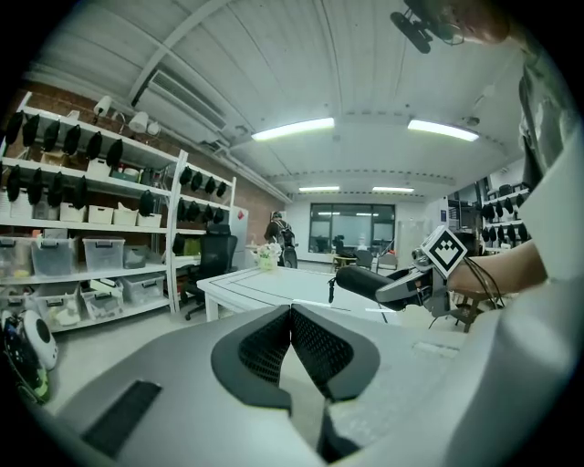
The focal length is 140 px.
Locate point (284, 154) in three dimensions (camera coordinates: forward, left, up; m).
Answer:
(2.895, 0.160, 1.810)

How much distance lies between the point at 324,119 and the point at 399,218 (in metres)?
4.46

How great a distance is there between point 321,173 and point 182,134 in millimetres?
3311

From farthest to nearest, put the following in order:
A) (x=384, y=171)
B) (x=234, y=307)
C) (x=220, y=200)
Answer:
(x=384, y=171)
(x=220, y=200)
(x=234, y=307)

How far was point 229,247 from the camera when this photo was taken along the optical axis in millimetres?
1789

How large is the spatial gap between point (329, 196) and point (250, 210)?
2.82m

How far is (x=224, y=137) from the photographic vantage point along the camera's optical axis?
221.4 cm

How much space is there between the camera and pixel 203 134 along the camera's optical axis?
170.5 cm

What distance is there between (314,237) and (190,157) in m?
4.28

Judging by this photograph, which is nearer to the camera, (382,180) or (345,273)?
(345,273)

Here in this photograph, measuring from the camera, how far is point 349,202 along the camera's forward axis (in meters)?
4.58

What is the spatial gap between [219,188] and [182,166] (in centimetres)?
62.3

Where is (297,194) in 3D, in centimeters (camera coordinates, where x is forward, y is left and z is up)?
(514.5, -21.9, 149.1)

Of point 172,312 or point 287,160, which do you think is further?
point 287,160

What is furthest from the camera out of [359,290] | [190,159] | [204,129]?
[190,159]

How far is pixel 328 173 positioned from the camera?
11.728 ft

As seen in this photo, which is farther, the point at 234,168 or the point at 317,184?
the point at 317,184

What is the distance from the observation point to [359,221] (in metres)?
4.47

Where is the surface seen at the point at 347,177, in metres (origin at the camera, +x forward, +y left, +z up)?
(3.422, -1.507, 1.522)

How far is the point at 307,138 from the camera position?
7.443ft

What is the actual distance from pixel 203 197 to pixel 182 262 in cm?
133.2

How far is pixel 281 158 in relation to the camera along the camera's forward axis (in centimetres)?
304.3

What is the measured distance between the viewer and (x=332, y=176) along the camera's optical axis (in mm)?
3547
